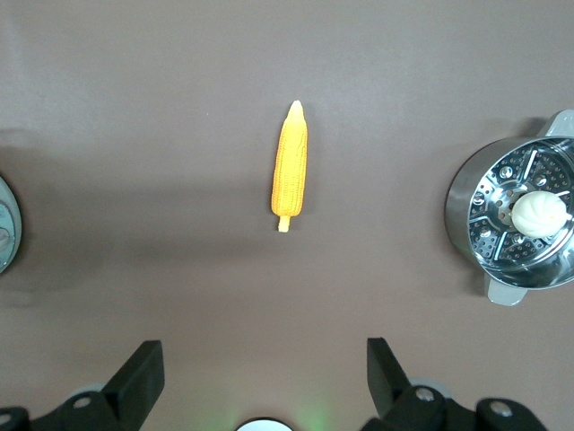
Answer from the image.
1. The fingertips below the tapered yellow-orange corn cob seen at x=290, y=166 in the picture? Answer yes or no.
Yes.
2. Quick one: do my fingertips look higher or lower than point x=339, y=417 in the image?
In the image, the fingertips appear higher than point x=339, y=417.
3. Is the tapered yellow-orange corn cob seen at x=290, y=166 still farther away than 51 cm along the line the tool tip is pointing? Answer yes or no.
no
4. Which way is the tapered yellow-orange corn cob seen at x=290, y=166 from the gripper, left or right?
I'd say right.
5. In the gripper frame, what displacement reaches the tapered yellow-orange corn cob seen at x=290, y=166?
Shift 1.6 cm right, 9.3 cm up and 39.1 cm forward.
